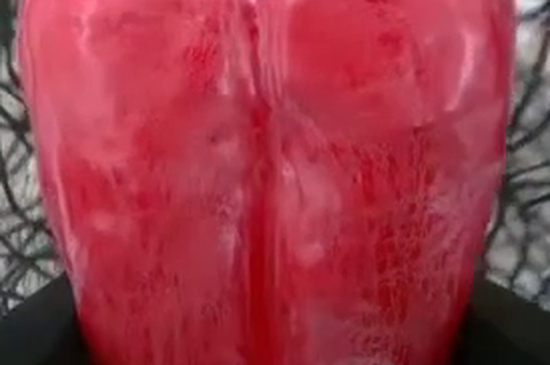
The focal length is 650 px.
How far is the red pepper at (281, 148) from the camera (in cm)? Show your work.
Physical size ≈ 5.5 cm
Edges: (40, 163), (505, 136)
Apparent size = √((505 − 40)² + (163 − 136)²) = 466 px
Distance = focal length × physical size / apparent size = 650 × 5.5 / 466 = 7.7 cm
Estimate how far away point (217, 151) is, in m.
0.075
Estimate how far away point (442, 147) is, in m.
0.075
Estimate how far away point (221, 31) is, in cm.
7.4
